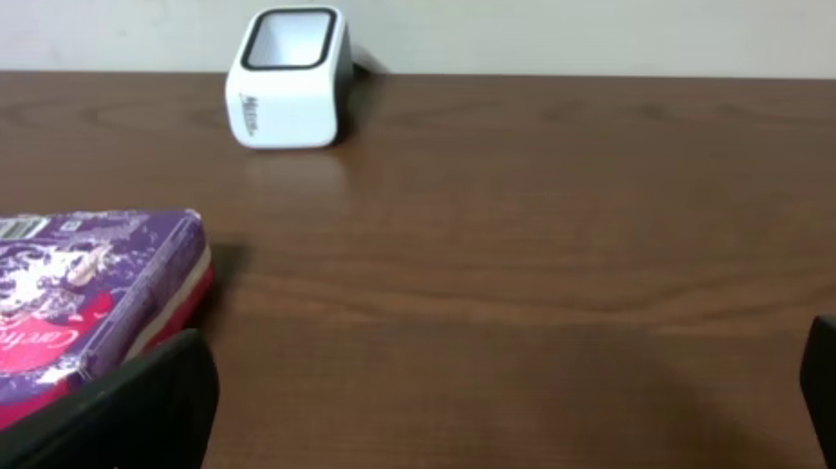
1. From the camera's view, is it false that the scanner at <291, 78> is to the left of the gripper?
no
2. If this photo were flipped left-to-right, on which side would the purple packet at <49, 321> appear, right or left?
right
3. If the purple packet at <49, 321> stays put and the scanner at <291, 78> is nudged so they touch, which way is the scanner at <291, 78> nudged, right or left, as the camera sees it?
left
4. Considering only the scanner at <291, 78> and the purple packet at <49, 321>, is the purple packet at <49, 321> in the background or the foreground?
the foreground
